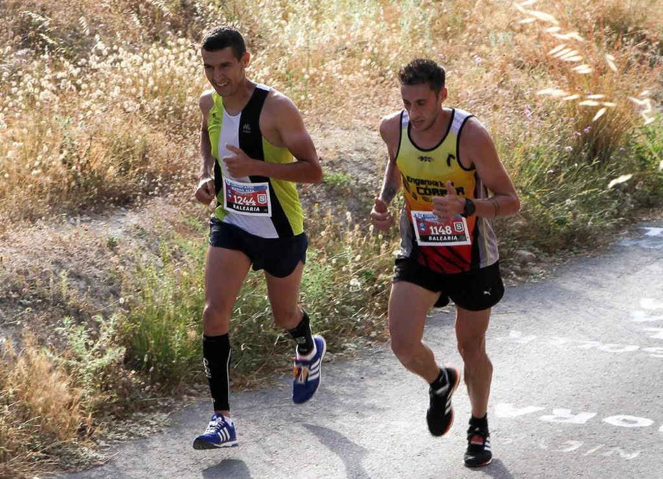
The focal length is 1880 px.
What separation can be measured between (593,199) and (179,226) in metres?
4.83

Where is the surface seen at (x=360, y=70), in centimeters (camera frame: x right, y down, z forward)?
(32, -185, 2059)

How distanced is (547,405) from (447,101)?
8.27 meters

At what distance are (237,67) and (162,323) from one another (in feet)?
7.12

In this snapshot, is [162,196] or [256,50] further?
[256,50]

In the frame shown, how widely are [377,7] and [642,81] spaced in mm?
7122

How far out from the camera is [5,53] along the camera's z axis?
738 inches

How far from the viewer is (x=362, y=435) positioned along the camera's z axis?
31.2ft

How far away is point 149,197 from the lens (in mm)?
14336

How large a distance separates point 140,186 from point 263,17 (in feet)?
29.0

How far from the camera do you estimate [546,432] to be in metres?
9.40

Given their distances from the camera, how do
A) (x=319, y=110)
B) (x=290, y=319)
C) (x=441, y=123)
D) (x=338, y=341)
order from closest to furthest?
1. (x=441, y=123)
2. (x=290, y=319)
3. (x=338, y=341)
4. (x=319, y=110)

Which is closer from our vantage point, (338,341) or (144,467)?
(144,467)

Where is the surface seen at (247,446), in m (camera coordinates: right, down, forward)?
(-0.41, 1.02, 9.27)

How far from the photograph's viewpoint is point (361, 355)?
1195 cm

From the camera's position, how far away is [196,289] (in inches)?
454

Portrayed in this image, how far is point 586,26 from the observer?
22.7 meters

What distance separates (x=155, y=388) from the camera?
1037cm

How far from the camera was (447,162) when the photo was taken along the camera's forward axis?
26.4 feet

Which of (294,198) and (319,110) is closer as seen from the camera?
(294,198)

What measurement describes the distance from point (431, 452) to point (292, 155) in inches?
63.0

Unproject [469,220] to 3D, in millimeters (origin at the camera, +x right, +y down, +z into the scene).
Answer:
(609, -84, 8289)

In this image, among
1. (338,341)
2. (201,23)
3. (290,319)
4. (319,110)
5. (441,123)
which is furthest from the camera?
(201,23)
